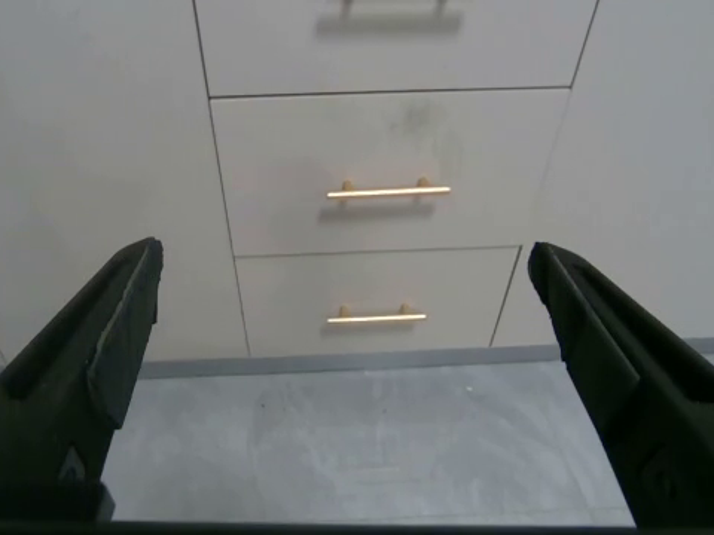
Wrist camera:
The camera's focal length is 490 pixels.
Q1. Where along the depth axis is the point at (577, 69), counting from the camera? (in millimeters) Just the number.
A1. 575

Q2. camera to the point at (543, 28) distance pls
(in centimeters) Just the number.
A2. 53.9

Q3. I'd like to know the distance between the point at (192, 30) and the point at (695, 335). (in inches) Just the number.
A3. 39.5

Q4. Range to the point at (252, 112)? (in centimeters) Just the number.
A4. 55.2

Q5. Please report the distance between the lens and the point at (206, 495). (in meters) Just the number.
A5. 0.708

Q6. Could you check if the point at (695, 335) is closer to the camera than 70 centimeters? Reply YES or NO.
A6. NO.

